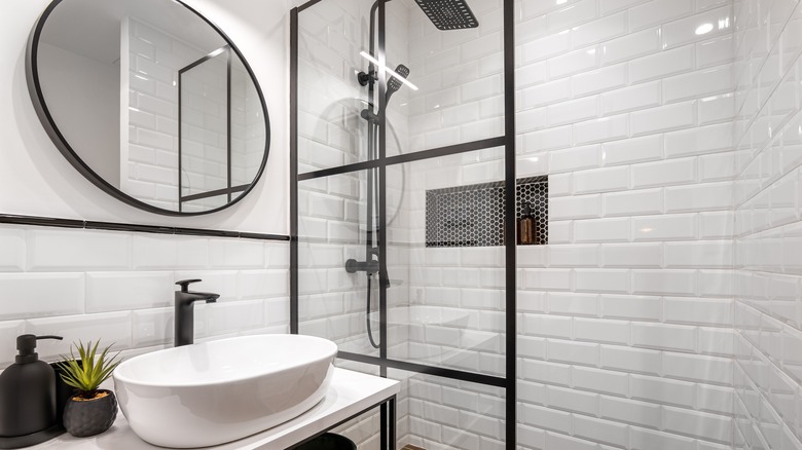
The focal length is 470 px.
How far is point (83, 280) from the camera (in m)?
0.988
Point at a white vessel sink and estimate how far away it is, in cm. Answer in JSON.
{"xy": [223, 388], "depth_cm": 74.2}
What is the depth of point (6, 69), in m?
0.906
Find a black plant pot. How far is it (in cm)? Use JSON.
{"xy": [89, 415], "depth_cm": 79.8}
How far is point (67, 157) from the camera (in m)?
0.967
